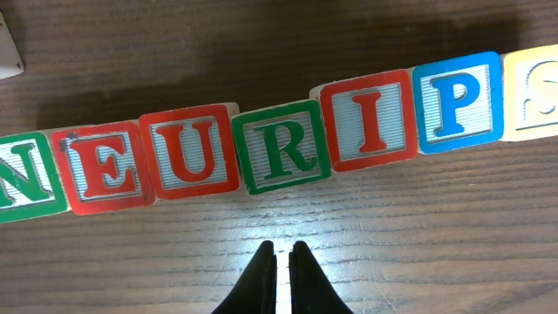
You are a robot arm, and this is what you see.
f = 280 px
**Question:** Give me the depth of the surface at (341, 187). Give it in mm. Just the number.
**Answer:** 130

**Question:** What's the range from the camera to the surface at (234, 250)? Give it in mm. Just the number.
**Answer:** 135

**Question:** Which object, the surface at (346, 269) or the surface at (231, 39), has more distance to the camera?
**Answer:** surface at (346, 269)

